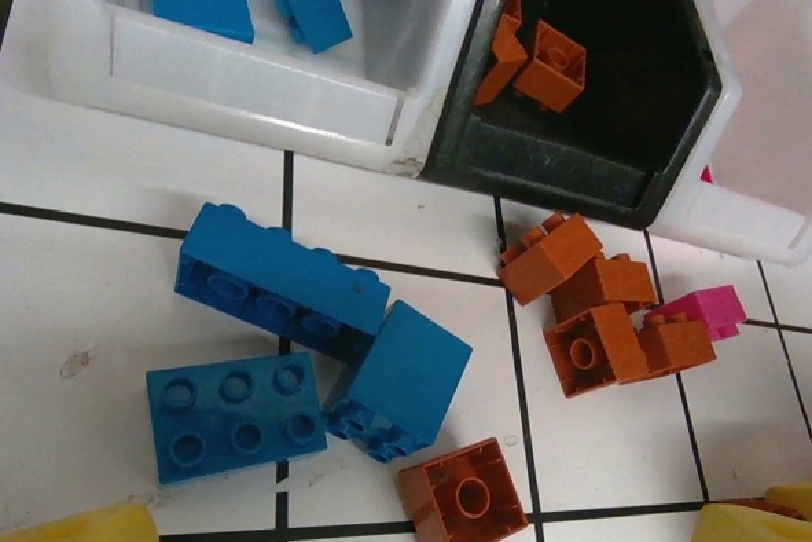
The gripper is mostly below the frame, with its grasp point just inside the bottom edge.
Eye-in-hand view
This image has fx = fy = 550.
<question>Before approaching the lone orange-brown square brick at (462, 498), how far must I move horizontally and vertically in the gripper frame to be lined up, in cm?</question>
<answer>It's 1.5 centimetres right and 6.3 centimetres down in the gripper's frame.</answer>
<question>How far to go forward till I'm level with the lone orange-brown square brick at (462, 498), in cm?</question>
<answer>7.5 centimetres forward.</answer>
